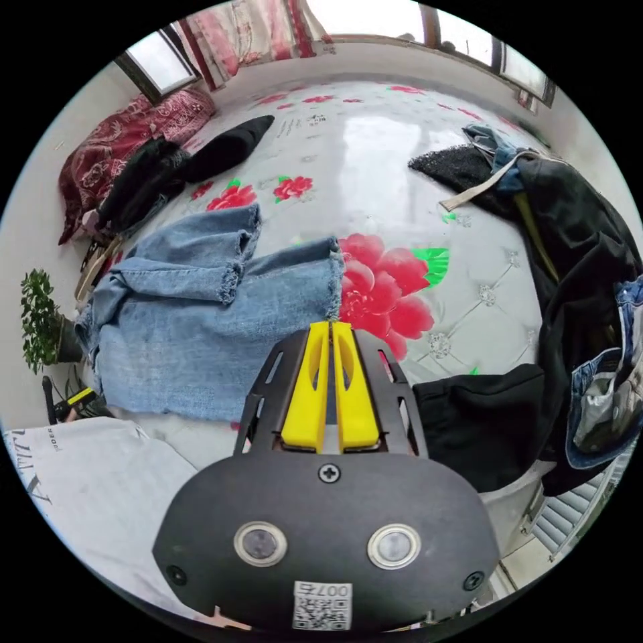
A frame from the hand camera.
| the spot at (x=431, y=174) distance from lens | 29.5 centimeters |
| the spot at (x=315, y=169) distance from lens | 35.3 centimeters |
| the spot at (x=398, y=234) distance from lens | 28.7 centimeters |
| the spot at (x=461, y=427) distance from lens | 19.8 centimeters |
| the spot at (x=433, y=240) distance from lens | 27.3 centimeters |
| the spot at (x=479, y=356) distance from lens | 22.5 centimeters |
